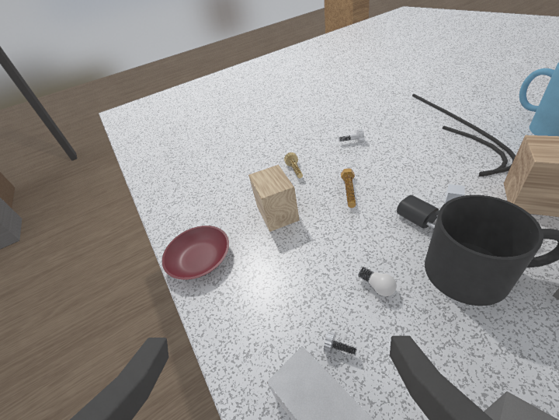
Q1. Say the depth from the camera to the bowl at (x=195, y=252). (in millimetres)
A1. 410

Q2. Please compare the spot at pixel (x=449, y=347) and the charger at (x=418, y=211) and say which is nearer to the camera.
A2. spot at pixel (x=449, y=347)

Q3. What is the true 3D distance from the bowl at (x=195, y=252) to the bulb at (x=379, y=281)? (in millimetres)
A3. 241

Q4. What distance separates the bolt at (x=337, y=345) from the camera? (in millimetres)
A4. 283

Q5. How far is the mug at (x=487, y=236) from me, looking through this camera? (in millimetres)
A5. 333

